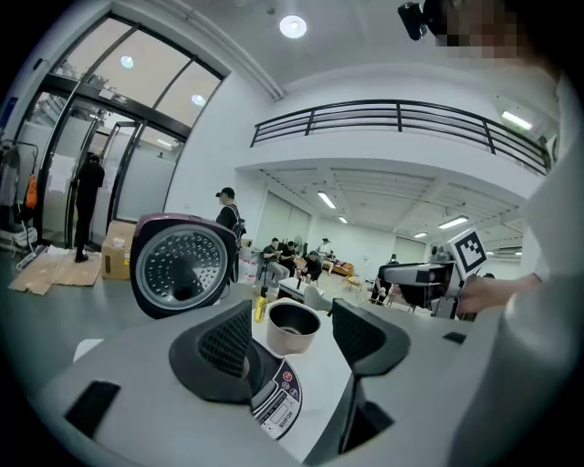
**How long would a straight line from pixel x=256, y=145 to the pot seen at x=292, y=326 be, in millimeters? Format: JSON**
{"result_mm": 3502}

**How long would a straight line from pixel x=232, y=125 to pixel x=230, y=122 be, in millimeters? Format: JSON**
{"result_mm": 76}

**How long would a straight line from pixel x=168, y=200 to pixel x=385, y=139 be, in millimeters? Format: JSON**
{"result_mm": 3541}

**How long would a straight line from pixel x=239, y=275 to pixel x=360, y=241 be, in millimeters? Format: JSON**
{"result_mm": 4532}

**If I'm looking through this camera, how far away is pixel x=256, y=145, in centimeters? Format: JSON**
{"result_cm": 287.6}

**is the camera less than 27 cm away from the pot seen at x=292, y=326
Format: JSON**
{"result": false}

